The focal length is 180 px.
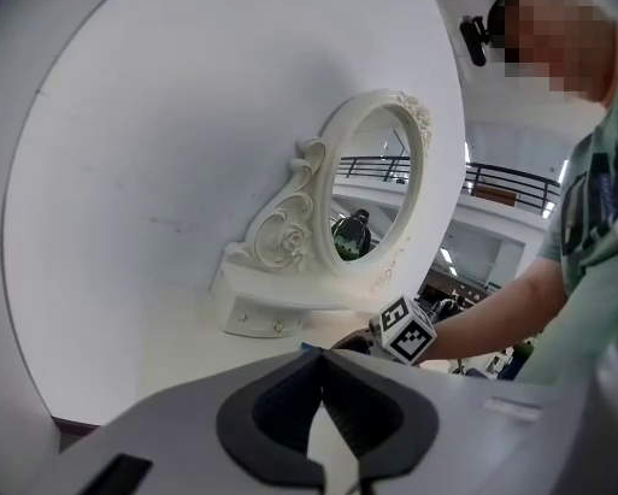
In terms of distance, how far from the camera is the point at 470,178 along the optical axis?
269.3cm

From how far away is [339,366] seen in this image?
3.23 inches

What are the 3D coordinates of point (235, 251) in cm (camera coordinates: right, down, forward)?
(-15.3, 0.6, 36.5)

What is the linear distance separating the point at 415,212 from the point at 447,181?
1.644 ft

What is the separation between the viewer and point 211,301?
35.6 cm

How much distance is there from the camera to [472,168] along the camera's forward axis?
266.2 cm

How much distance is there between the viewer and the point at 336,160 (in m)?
0.415

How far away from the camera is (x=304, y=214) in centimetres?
42.9

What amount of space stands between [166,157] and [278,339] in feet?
1.359

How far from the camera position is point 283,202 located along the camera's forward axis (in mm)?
391

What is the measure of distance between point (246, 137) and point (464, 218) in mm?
3552

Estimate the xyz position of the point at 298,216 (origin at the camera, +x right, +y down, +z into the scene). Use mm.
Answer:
(-25, -73, 422)

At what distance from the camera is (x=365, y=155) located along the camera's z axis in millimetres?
527

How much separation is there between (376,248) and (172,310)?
682 mm

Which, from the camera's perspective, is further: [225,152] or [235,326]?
[225,152]

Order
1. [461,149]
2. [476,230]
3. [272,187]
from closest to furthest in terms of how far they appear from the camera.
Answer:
[272,187]
[461,149]
[476,230]

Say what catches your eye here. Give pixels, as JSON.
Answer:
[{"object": "mirror", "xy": [366, 212]}]

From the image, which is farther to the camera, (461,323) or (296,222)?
(296,222)
